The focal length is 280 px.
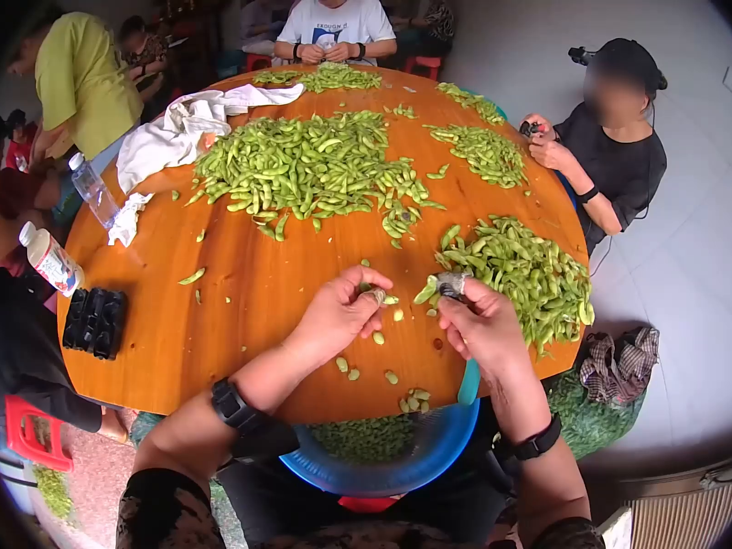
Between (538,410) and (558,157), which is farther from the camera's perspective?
(558,157)

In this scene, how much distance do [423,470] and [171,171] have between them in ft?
2.639

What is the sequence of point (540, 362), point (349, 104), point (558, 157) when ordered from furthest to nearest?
point (349, 104), point (558, 157), point (540, 362)

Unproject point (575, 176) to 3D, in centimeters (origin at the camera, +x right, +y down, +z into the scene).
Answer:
(54.6, -26.1, 55.4)

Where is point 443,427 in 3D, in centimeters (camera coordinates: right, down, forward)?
(16.0, 32.0, 51.1)

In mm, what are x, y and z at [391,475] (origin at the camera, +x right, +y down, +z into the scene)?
(43, 383, 433)

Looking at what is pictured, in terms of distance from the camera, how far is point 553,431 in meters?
0.211

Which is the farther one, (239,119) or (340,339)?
(239,119)

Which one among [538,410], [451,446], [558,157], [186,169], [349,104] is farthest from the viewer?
[349,104]

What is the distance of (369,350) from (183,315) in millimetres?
263

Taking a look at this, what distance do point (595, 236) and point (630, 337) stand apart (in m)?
0.391

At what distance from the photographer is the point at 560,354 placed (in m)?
0.344

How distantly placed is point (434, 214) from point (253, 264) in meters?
0.305

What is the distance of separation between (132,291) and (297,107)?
1.961ft

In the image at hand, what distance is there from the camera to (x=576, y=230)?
0.500 meters

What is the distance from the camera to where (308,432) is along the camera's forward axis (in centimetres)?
52.5

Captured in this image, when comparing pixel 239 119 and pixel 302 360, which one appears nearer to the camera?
pixel 302 360

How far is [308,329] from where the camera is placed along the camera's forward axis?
0.890 feet

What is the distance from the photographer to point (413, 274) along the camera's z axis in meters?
0.397

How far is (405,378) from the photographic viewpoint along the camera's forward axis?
0.324m

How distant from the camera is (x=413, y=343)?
1.151ft

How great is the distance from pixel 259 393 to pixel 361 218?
0.995ft

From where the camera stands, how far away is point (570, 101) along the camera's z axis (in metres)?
1.755
